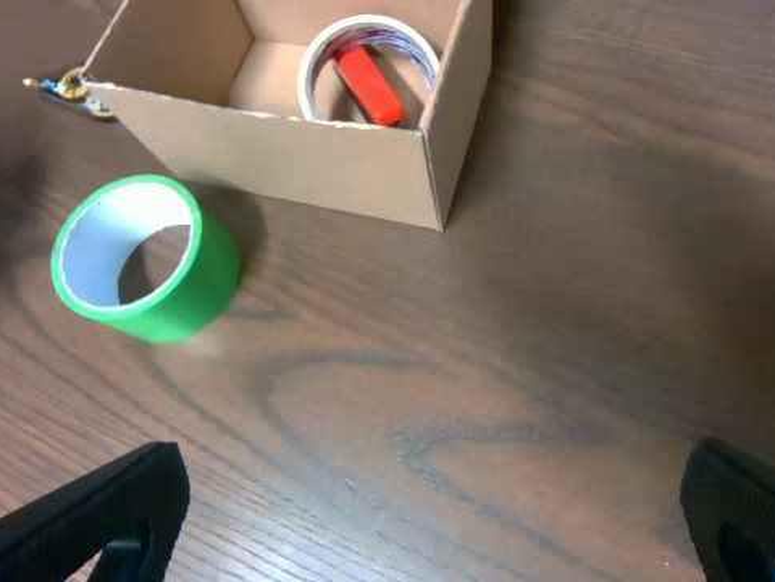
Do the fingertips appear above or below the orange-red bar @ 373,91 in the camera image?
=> below
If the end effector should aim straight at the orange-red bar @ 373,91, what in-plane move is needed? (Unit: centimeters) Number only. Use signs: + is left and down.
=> [+3.7, -4.8]
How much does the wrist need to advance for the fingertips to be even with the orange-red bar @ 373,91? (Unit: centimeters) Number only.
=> 27.3
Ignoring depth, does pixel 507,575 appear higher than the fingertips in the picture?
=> no
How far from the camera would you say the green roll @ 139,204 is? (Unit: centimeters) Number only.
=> 32.0
